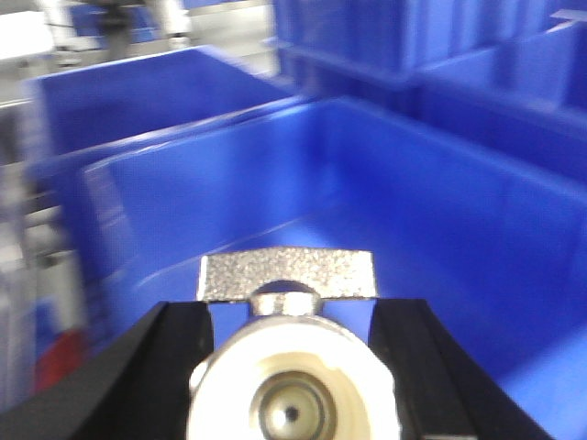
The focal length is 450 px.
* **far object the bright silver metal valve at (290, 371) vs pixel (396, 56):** pixel (396, 56)
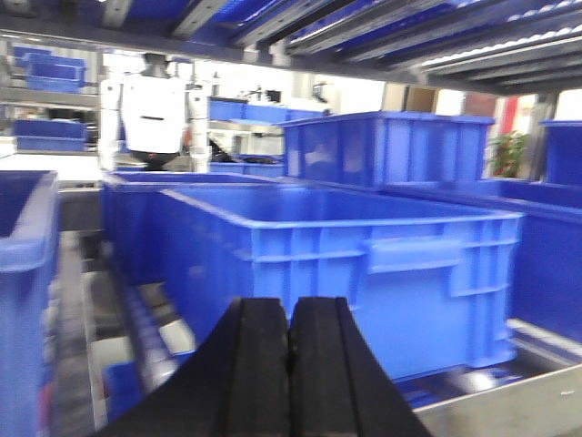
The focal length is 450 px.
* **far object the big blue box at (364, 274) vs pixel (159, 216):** pixel (159, 216)
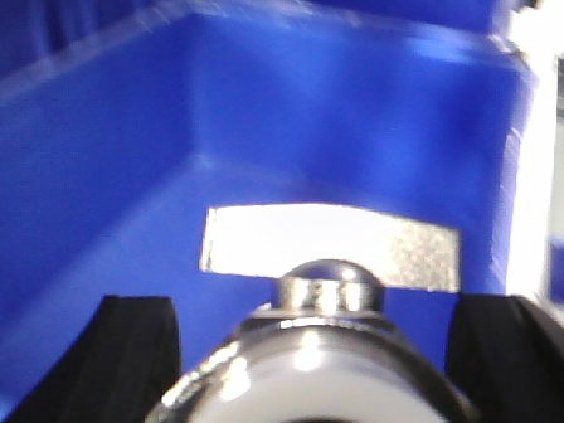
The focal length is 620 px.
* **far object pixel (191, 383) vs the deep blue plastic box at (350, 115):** the deep blue plastic box at (350, 115)
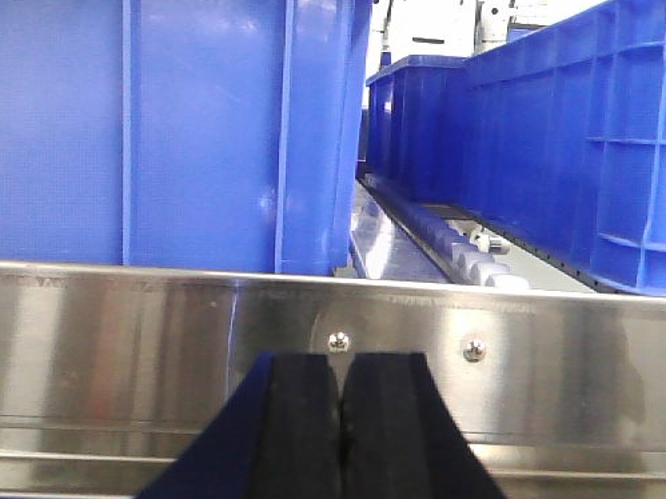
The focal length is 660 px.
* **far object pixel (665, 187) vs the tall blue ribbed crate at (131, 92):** pixel (665, 187)
